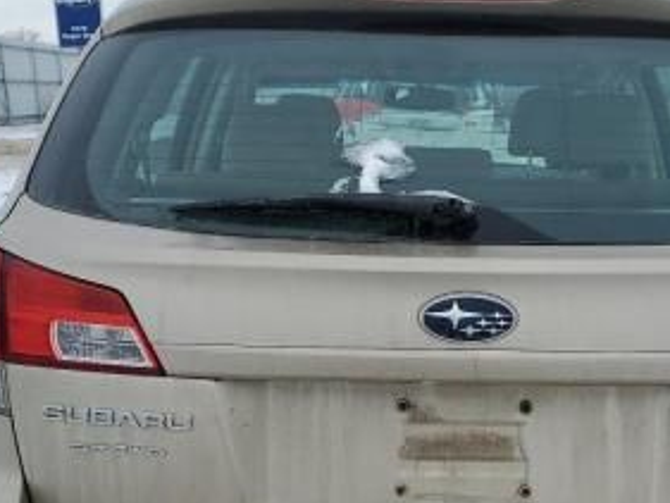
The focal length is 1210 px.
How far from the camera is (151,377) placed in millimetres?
2012

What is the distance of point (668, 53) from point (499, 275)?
70cm

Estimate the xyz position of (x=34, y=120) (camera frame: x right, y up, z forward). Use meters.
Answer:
(-9.62, 4.15, 39.76)

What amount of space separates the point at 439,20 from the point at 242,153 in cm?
46

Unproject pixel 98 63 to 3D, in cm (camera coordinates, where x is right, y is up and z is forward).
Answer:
(-47, 37, 247)

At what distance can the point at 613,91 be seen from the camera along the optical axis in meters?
2.37

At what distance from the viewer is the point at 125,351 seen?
2.03m

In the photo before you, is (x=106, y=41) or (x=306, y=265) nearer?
(x=306, y=265)

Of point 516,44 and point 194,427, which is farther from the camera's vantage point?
point 516,44

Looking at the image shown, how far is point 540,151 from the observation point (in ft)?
7.59

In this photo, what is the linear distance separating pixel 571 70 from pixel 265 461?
98 cm

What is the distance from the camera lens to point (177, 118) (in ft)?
8.04

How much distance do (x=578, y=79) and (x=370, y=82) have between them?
40 cm

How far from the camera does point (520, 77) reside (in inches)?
94.2

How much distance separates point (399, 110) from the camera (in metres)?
2.39

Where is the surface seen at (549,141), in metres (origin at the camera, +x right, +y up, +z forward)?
(0.41, 0.21, 2.33)

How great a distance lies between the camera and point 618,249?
2062 millimetres

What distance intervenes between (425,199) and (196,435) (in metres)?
0.56

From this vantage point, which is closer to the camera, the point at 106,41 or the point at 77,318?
the point at 77,318

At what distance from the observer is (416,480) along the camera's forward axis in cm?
200

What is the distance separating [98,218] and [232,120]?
383 millimetres
